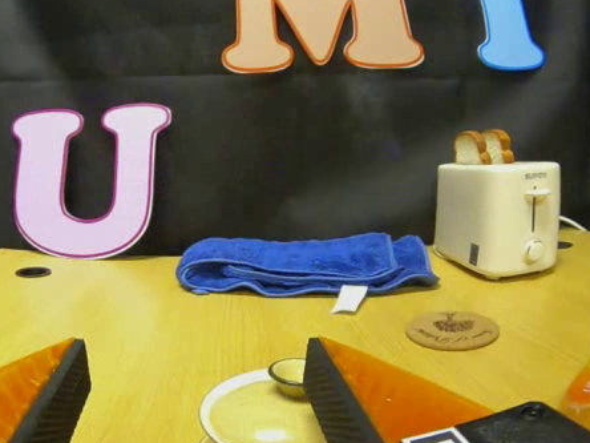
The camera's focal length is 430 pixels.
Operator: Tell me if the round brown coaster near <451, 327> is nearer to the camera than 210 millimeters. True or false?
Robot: false
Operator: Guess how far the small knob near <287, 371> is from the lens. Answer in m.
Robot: 0.18 meters or so.
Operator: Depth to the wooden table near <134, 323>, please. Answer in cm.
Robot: 41 centimeters.
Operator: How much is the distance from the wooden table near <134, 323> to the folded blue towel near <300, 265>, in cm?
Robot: Roughly 24 centimeters in a straight line.
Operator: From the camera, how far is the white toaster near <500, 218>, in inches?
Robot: 21 inches or so.
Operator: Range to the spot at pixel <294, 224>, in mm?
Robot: 769 millimeters.
